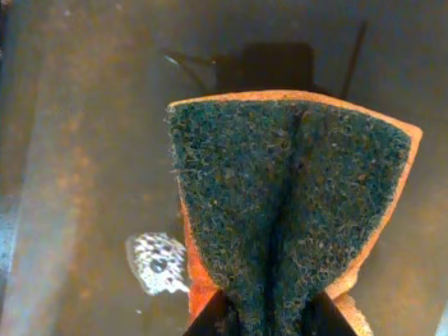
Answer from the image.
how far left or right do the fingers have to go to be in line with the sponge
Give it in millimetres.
6 mm right.
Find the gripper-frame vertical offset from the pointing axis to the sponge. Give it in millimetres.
30 mm up.
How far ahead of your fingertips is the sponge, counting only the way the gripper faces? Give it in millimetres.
Approximately 16 mm.
